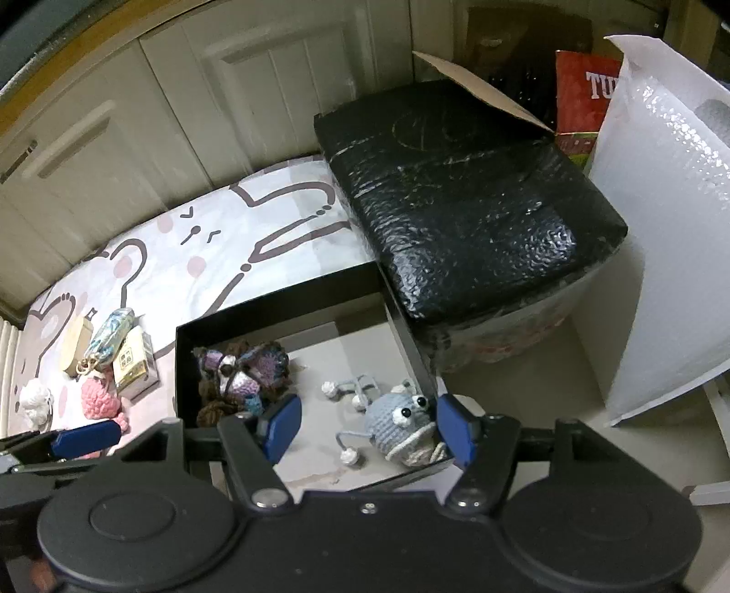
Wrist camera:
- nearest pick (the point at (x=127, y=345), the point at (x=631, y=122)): point at (x=631, y=122)
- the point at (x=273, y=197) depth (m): 0.451
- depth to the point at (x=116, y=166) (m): 0.368
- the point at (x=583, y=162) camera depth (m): 0.352
